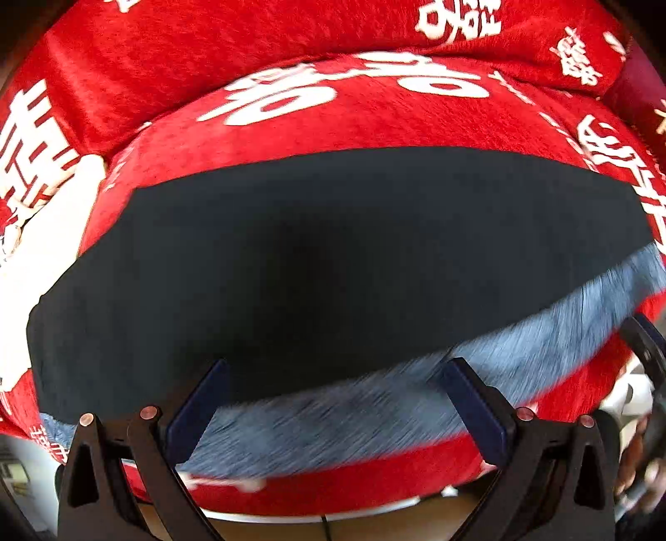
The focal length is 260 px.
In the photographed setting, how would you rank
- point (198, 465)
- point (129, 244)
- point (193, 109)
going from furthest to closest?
point (193, 109) > point (129, 244) > point (198, 465)

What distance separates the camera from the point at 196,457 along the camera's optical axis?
103 millimetres

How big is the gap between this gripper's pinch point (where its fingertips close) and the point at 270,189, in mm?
98

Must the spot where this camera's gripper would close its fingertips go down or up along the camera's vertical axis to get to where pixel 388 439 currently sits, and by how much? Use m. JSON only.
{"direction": "down", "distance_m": 0.040}

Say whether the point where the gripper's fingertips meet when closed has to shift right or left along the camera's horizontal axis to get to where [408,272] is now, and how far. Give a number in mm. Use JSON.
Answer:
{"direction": "right", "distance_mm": 36}

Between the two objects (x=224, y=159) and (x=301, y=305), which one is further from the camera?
(x=224, y=159)

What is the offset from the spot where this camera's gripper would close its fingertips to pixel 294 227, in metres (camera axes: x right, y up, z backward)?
(-0.022, 0.064, -0.002)

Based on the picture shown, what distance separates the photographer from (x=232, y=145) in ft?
0.657

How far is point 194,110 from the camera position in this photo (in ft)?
0.854

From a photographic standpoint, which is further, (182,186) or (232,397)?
(182,186)

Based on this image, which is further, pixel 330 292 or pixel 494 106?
pixel 494 106

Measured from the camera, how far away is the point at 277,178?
14.4cm

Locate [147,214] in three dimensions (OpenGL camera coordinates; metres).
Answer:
(-0.138, 0.050, -0.146)

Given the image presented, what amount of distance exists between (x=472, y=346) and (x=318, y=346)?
2.96 inches

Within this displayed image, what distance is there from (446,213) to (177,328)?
0.530 feet

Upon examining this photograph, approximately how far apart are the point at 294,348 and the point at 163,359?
7.9cm

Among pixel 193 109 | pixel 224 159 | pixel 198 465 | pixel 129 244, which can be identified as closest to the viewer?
pixel 198 465

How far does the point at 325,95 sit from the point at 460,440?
1.012 feet

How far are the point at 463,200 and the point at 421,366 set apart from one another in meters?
0.096

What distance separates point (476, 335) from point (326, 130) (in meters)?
0.192

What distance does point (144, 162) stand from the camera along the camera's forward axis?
229 mm

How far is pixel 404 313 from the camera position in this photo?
116 mm

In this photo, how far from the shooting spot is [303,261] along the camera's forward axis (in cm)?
12.6

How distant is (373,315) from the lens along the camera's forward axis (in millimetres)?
117

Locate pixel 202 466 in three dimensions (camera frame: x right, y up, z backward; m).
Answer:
(-0.074, -0.102, -0.101)

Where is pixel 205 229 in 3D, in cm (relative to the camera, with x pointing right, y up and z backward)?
(-7.8, 3.2, -13.7)

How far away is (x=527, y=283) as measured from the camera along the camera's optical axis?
4.55 inches
